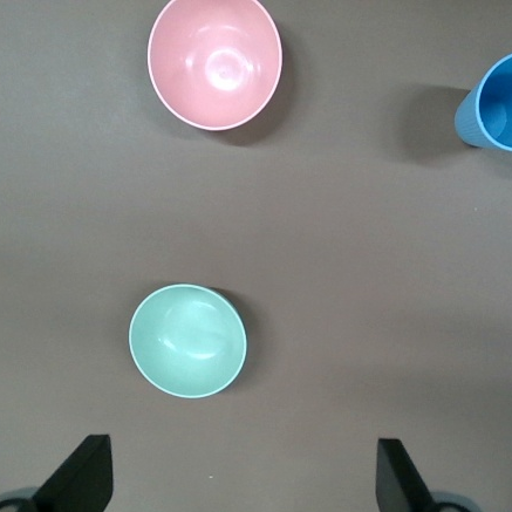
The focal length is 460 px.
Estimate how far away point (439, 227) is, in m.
0.515
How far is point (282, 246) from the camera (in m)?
0.533
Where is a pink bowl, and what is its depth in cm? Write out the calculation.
Location: (213, 49)
Edges: (149, 65), (281, 65)
Size in the image = 281 - 149 = 132 px
Actual size ≈ 13.5 cm
Depth = focal length * actual size / size in the image = 460 * 13.5 / 132 = 47.0 cm
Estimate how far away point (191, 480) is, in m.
0.606
